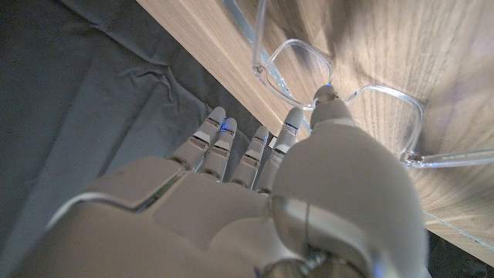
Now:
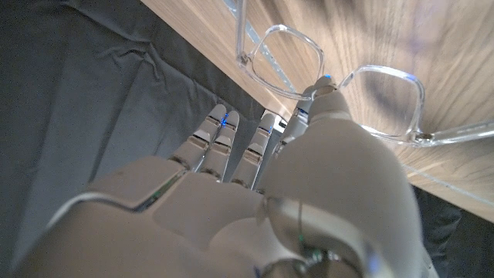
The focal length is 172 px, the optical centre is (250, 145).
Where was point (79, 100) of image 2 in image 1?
[91, 115]
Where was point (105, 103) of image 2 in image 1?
[116, 120]
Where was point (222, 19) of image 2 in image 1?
[241, 50]
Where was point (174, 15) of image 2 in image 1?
[194, 44]
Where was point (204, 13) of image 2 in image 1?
[224, 44]
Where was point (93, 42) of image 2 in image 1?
[114, 62]
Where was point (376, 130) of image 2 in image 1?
hidden
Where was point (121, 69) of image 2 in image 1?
[137, 88]
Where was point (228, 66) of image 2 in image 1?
[240, 93]
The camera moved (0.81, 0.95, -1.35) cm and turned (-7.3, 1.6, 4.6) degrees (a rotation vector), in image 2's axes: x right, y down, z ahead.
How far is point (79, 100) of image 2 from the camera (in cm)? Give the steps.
In image 1: (91, 115)
Lens distortion: small
Without the rotation = (91, 115) rotated by (7.3, -1.6, -4.6) degrees = (74, 105)
Disparity in x = 74 - 79 = -5 px, too small to triangulate
Depth ~ 32.6 cm
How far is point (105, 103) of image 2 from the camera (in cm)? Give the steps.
In image 1: (116, 120)
Lens distortion: small
Without the rotation = (116, 120) rotated by (7.3, -1.6, -4.6) degrees = (102, 108)
Disparity in y = 108 - 103 = 5 px, too small to triangulate
Depth ~ 35.4 cm
